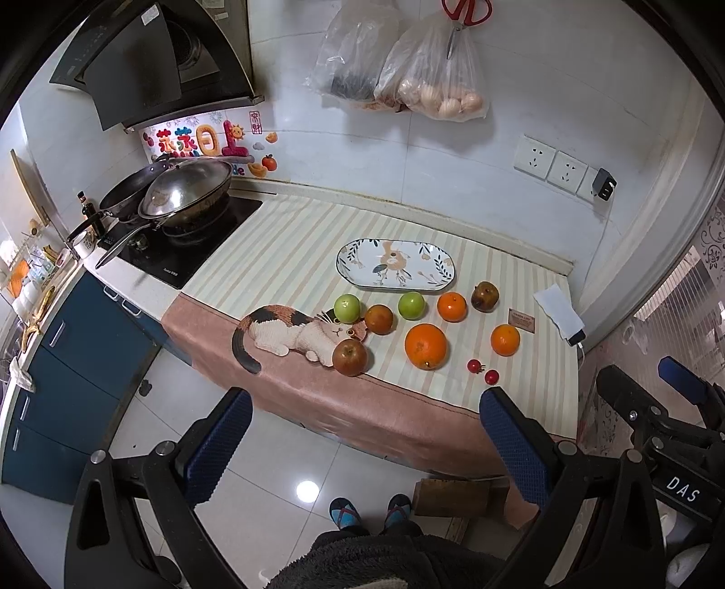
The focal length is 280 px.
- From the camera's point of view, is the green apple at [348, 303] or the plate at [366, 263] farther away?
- Probably the plate.
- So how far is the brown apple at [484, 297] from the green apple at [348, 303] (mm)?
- The distance is about 287 mm.
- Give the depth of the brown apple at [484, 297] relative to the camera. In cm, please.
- 55.4 cm.
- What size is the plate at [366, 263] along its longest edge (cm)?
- Looks like 28.1 cm.
